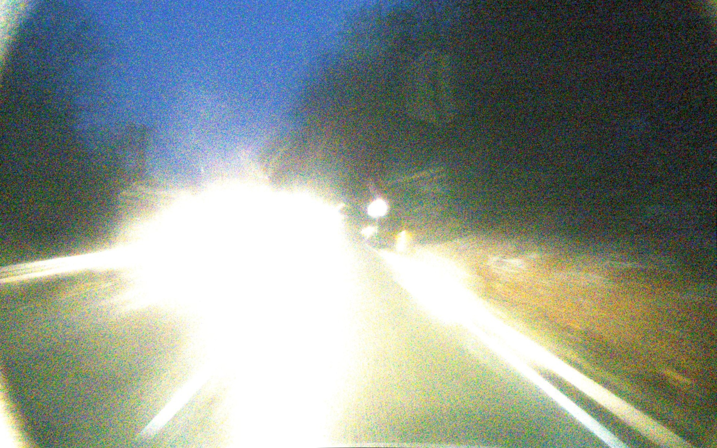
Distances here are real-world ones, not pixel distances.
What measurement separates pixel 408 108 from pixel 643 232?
28.2m

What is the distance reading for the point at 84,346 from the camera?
300 inches

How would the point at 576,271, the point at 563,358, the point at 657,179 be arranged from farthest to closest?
1. the point at 657,179
2. the point at 576,271
3. the point at 563,358

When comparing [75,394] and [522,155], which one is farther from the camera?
[522,155]

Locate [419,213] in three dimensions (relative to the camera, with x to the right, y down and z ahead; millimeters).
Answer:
(4913, -600, 53396)

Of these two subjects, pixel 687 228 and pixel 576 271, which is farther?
pixel 576 271

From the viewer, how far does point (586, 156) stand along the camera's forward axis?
1701cm

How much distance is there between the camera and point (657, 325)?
7086mm

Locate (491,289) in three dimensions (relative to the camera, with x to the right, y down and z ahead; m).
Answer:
(2.83, 1.46, 13.39)

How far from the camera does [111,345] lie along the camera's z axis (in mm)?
7629

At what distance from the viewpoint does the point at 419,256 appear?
983 inches

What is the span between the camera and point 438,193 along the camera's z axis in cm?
5154

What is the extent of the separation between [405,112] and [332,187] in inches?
689

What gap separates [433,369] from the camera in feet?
21.5

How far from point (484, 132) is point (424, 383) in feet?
64.7

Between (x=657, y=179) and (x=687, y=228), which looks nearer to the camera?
(x=687, y=228)

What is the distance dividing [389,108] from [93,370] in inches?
1251

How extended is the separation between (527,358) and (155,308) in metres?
6.55

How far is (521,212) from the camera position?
24422 millimetres

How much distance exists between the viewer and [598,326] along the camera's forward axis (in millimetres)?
7951

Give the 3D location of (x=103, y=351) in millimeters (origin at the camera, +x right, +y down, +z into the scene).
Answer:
(-3131, 1504, 7232)

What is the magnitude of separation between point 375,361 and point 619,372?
2.58 m

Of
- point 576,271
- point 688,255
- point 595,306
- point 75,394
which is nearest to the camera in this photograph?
point 75,394
